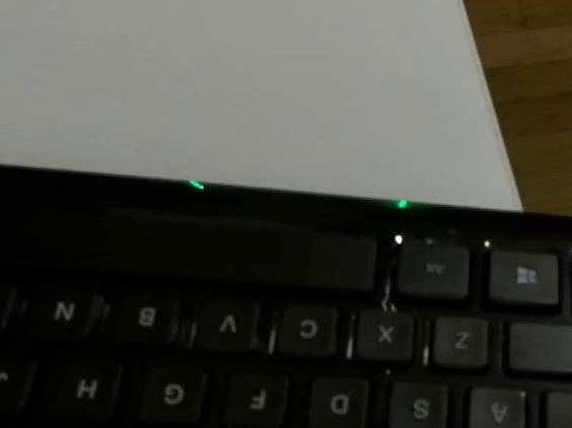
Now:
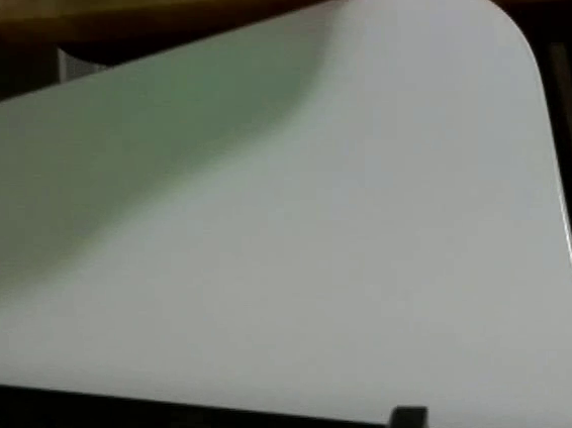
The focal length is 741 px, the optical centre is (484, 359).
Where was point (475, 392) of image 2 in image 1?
[303, 151]
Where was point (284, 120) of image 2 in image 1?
out of view
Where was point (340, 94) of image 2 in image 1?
out of view
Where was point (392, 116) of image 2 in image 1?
out of view
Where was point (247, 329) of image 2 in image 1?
out of view
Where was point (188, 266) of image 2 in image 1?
out of view
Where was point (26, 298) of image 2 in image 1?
out of view
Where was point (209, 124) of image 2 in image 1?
out of view
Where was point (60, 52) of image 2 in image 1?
out of view
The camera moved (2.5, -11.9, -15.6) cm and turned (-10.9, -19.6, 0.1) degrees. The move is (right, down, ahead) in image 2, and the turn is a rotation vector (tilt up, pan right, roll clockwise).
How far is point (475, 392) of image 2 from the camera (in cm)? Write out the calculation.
In image 1: (303, 151)
Lens distortion: small
Without the rotation = (303, 151) rotated by (10.9, 19.6, -0.1) degrees = (557, -5)
Shift in y = -5 - 392 = -397 px
Pixels from centre = -5 - 359 = -364 px
Depth = (focal length * move down - pixels from centre * move ahead) / shift = (741 * (-11.9) - (-364) * (-15.6)) / (-397) = (-8817.9 - 5678.4) / (-397) = -14496.3 / (-397) = 36.5 cm
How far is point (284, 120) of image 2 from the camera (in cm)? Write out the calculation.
In image 1: out of view, so can't triangulate
Depth by eye: about 40.9 cm
